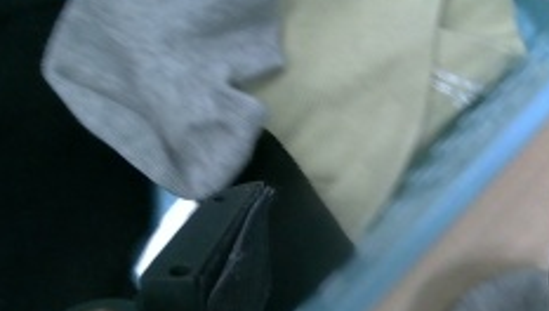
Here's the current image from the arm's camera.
Q1. How far into the scene is the spot at <55, 126>, counting from the camera?
A1. 19.2 centimeters

Q2. Along the viewing direction, how far away is the spot at <540, 36>?
A2. 19.5 centimeters

Q3. Estimate the camera's range to the spot at <543, 15>.
A3. 19.3 centimeters

Q4. How far into the scene is the spot at <366, 196>, counting from the camera?
A4. 17.1 centimeters

Q5. What's the z-distance of the spot at <526, 151> from the camera?
A5. 20.0 centimeters

Q6. What is the depth value of the spot at <281, 71>?
A6. 19.8 centimeters

